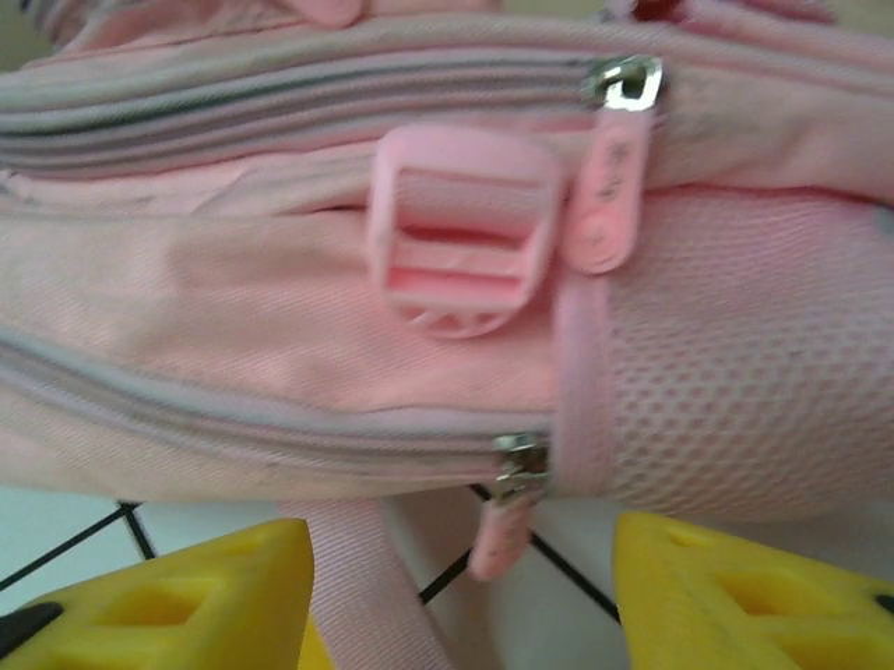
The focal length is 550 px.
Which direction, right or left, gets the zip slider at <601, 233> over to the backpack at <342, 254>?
left
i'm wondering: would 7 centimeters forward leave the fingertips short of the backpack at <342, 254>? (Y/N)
N
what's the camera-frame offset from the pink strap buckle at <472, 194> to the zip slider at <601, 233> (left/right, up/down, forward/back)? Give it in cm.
right 2.5 centimeters, then down 0.5 centimeters, then forward 1.1 centimeters
